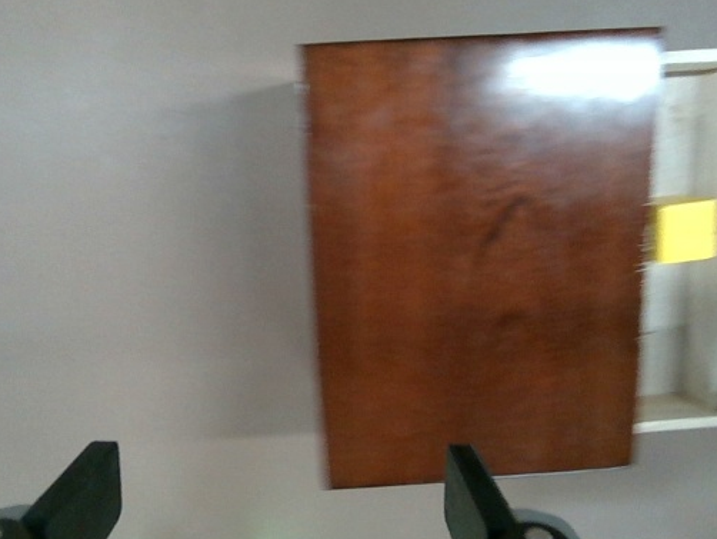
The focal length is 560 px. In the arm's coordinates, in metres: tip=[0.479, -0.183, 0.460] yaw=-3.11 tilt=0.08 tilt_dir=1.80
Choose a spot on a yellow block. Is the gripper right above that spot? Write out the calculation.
Yellow block: pixel (686, 222)
Going straight down, the gripper lands at: (301, 251)
Gap right in the image ≈ 0.318 m
Gap up in the image ≈ 0.041 m
Image right, in the arm's axes = (cos(yaw), sin(yaw)) = (cos(-3.11), sin(-3.11)) = (-1.000, -0.032)
Image up, in the arm's axes = (-sin(yaw), cos(yaw)) = (0.032, -1.000)
Move = gap right × image right + gap up × image up = 0.318 × (-1.000, -0.032) + 0.041 × (0.032, -1.000) = (-0.317, -0.051) m
Goal = tip + move = (0.479, -0.183) + (-0.317, -0.051) = (0.162, -0.234) m
Length of the move = √((-0.317)² + (-0.051)²) = 0.321 m
Lined up (within 0.02 m)? 0.321 ≥ 0.02, so no
